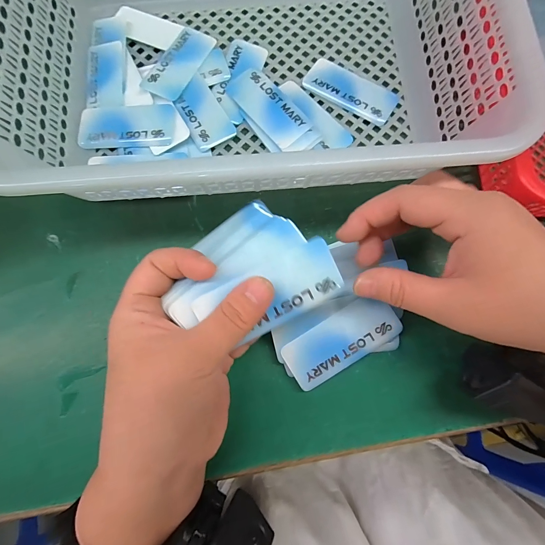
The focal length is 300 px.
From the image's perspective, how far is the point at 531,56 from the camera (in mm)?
183

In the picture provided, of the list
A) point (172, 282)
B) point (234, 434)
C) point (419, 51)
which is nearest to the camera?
point (172, 282)

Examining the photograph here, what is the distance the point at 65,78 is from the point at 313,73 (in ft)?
0.702

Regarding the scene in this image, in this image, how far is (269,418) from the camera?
0.208 metres

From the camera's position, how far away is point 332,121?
10.09 inches

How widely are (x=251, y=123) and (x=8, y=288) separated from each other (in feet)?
0.786

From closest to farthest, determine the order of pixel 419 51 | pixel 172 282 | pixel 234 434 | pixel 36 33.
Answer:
pixel 172 282, pixel 234 434, pixel 36 33, pixel 419 51

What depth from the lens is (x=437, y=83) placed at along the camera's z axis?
0.249 metres

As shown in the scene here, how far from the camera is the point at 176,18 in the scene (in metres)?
0.286

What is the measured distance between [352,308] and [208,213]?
0.136m

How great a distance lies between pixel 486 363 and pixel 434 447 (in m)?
0.124

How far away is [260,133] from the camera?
10.03 inches

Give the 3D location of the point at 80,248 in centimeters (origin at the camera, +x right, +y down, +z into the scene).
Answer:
(-15.7, -2.0, 24.4)

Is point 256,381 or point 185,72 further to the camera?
point 185,72

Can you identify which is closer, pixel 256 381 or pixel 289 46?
pixel 256 381

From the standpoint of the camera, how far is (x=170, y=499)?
0.143m

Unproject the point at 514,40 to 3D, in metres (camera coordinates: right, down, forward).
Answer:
(0.153, -0.147, 0.189)

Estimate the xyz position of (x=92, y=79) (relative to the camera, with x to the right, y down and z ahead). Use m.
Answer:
(-0.161, -0.172, 0.266)

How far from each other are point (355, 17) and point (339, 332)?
29.7 cm

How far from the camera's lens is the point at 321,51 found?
27.6 cm

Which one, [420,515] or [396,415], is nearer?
[420,515]

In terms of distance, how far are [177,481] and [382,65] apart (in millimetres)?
349

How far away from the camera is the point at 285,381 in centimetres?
21.4
